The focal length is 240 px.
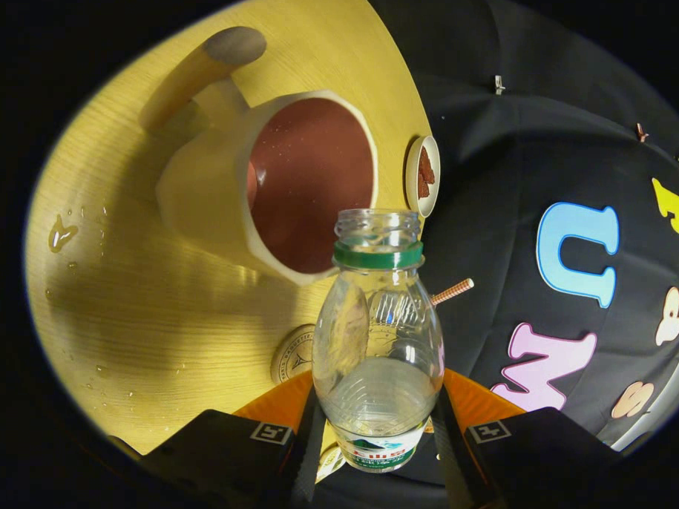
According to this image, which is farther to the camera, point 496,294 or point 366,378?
point 496,294

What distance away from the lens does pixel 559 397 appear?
13.05 inches

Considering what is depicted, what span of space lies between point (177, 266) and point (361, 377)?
0.163 m

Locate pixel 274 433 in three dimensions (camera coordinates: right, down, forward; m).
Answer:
(-0.027, 0.070, 0.060)

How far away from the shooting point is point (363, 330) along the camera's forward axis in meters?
0.083

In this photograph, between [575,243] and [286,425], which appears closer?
[286,425]

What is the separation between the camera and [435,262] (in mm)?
604

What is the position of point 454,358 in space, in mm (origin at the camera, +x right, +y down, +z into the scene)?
(285, 304, 516)

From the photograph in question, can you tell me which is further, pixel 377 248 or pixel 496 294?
pixel 496 294

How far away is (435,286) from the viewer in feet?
1.926

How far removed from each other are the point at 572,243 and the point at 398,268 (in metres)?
0.671

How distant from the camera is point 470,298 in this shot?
53.3cm

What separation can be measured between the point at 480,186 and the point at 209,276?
69.9 cm

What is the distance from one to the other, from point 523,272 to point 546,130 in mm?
620

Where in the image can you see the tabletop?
(144, 317)

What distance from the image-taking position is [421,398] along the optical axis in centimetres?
7.9

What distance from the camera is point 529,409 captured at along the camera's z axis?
1.212ft

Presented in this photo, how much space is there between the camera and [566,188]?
447 mm
